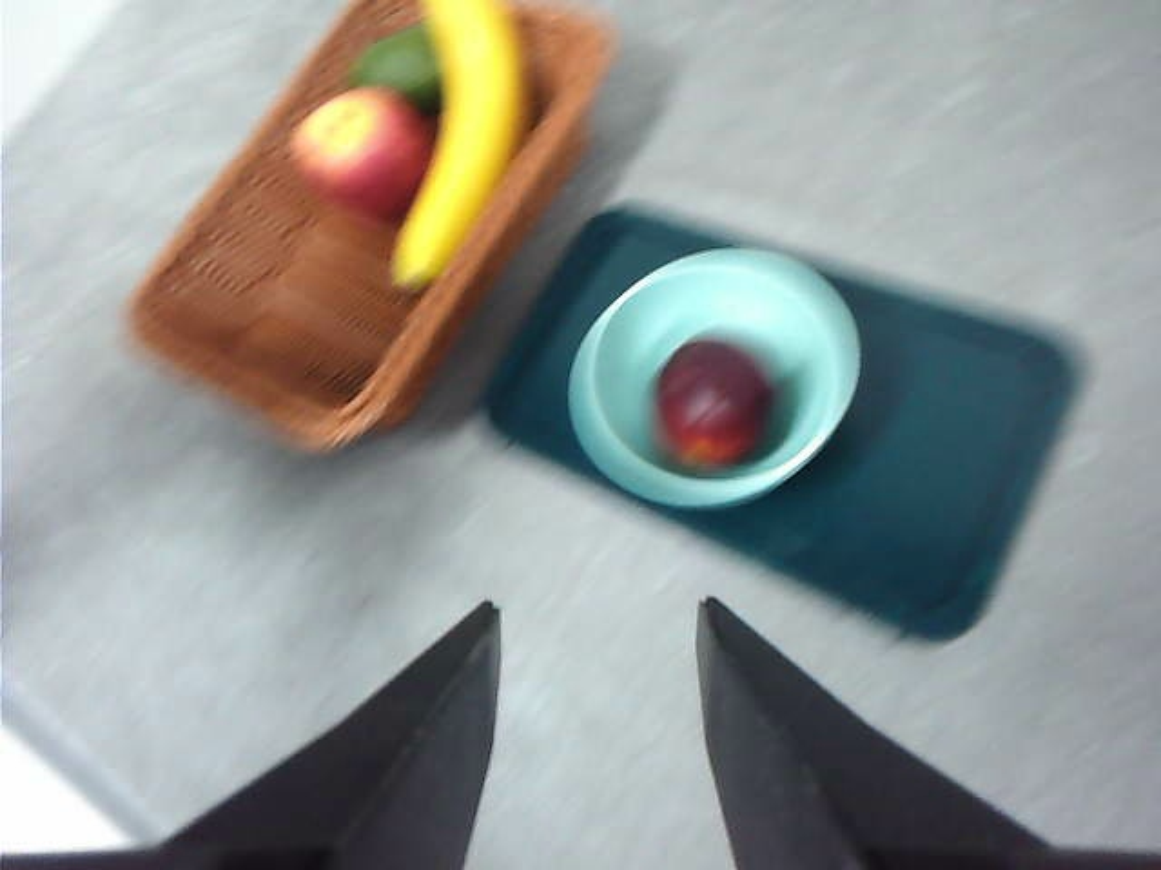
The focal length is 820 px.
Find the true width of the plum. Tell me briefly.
Close to 5.2 centimeters.
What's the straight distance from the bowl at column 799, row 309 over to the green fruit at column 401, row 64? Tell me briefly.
Approximately 29.2 centimeters.
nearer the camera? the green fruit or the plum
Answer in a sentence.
The plum is closer to the camera.
